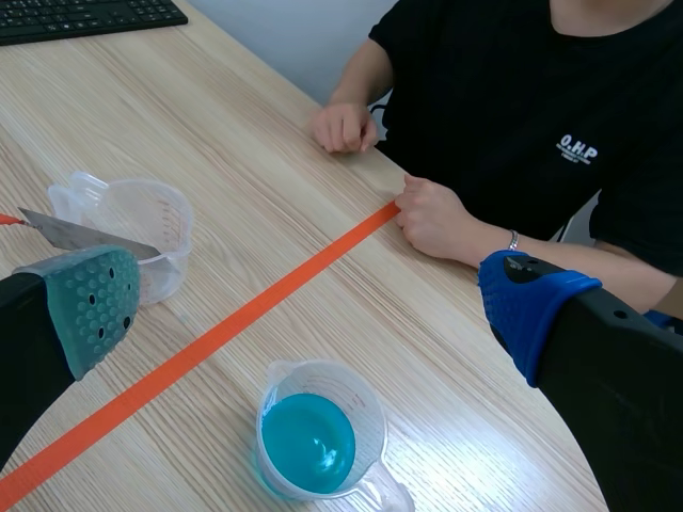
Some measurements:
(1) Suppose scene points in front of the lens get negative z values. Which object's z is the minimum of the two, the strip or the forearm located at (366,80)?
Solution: the forearm
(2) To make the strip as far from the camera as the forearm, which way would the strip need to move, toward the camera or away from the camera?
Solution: away from the camera
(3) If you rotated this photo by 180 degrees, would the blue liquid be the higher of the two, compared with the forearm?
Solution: yes
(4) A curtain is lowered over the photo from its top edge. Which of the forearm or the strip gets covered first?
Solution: the forearm
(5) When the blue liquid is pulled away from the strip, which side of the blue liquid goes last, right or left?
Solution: left
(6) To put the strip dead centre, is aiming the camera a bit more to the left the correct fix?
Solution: yes
